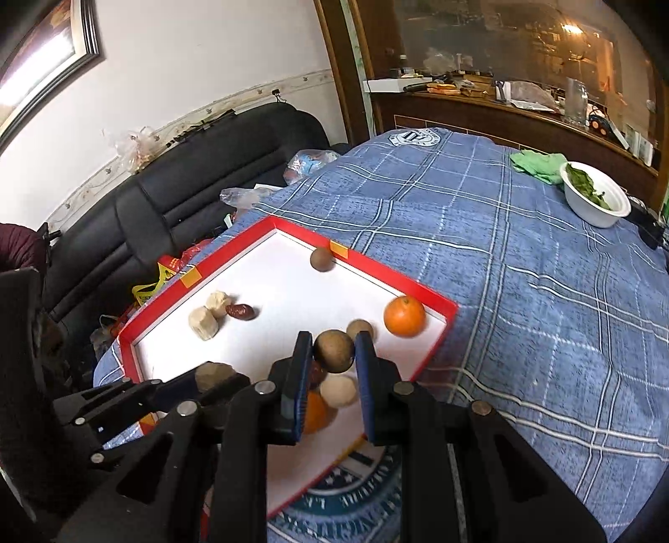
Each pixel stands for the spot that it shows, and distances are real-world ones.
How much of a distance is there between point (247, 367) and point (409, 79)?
103.6cm

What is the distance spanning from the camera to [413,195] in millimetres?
345

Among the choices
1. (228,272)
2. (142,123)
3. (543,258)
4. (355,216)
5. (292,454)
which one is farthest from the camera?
(142,123)

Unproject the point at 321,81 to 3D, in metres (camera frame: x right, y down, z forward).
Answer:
(-0.057, -1.136, 1.194)

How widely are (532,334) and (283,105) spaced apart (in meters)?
1.262

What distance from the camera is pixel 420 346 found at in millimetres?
189

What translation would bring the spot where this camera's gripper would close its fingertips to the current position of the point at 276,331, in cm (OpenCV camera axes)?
(-5.1, 1.4, 9.5)

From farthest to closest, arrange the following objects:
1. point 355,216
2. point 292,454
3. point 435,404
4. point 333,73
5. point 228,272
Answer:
point 333,73 > point 355,216 > point 228,272 > point 292,454 > point 435,404

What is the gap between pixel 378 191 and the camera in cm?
37.0

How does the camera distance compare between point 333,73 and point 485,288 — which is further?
point 333,73

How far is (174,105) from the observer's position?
33.30 inches

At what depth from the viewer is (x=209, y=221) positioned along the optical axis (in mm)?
931

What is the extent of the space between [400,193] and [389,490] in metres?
0.356

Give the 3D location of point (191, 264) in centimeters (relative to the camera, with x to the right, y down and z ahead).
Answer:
(-19.3, -1.6, 31.8)

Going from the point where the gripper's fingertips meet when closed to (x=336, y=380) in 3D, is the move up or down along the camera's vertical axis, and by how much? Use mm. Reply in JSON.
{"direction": "down", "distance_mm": 36}

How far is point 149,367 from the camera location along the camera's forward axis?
0.708ft

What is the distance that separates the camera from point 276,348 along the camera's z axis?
0.692 feet

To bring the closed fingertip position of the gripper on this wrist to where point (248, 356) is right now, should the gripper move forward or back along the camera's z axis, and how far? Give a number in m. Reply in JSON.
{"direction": "forward", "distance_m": 0.081}

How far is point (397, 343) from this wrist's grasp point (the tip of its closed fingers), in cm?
8.5

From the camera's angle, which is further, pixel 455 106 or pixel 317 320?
pixel 455 106

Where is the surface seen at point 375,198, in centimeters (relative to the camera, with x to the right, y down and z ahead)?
(6.3, -11.1, 35.6)

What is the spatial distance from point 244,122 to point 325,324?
1.107m

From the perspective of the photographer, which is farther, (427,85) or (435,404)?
(427,85)

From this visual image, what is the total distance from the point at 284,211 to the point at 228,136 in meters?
0.848

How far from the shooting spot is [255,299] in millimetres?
257

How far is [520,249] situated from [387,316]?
0.576 feet

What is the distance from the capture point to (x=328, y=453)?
0.470 ft
